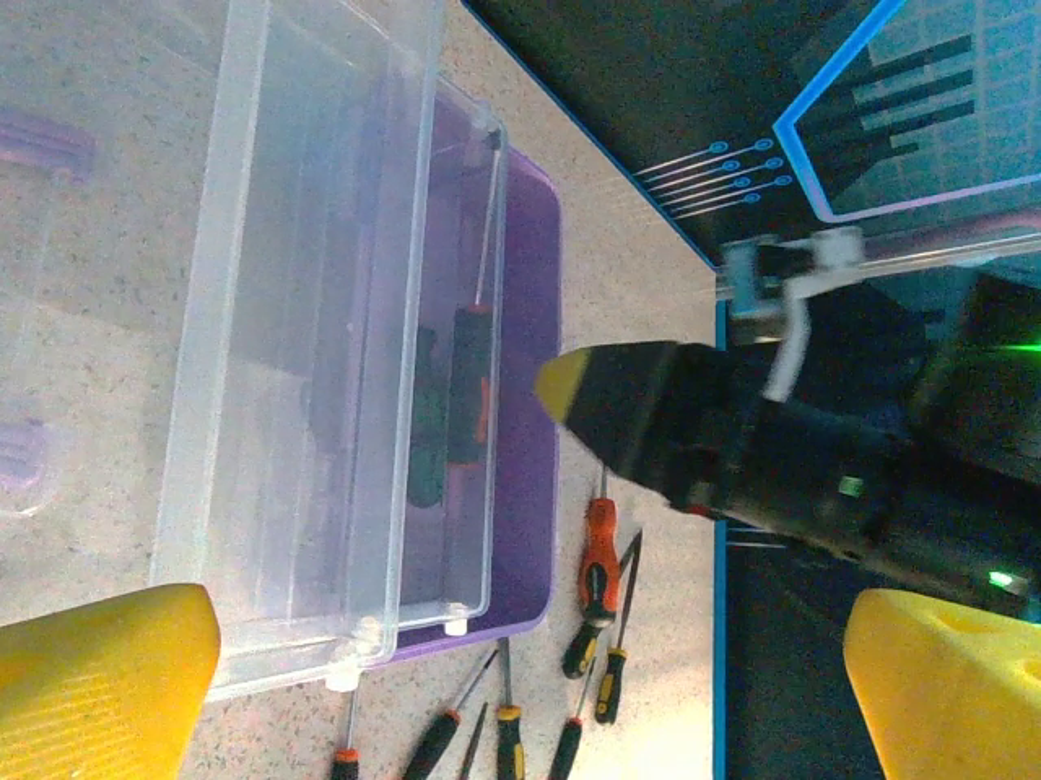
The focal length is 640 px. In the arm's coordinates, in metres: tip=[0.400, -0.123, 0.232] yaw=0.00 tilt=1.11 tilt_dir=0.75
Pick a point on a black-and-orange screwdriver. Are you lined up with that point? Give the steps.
Black-and-orange screwdriver: pixel (602, 569)
Spot straight below the gripper: (6, 553)
Offset right in the picture ≈ 0.387 m
Offset up in the picture ≈ -0.031 m
Picture right, in the arm's axes = (cos(yaw), sin(yaw)) = (cos(0.00), sin(0.00)) = (1.000, 0.000)
Picture up, in the arm's axes = (-sin(yaw), cos(yaw)) = (0.000, 1.000)
Move = offset right × picture right + offset up × picture up = 0.387 × (1.000, 0.000) + (-0.031) × (0.000, 1.000) = (0.387, -0.031) m
Goal = tip + move = (0.400, -0.123) + (0.387, -0.031) = (0.787, -0.154) m
Distance to move = √(0.387² + (-0.031)²) = 0.388 m
Lined up (within 0.02 m)? 0.388 ≥ 0.02, so no
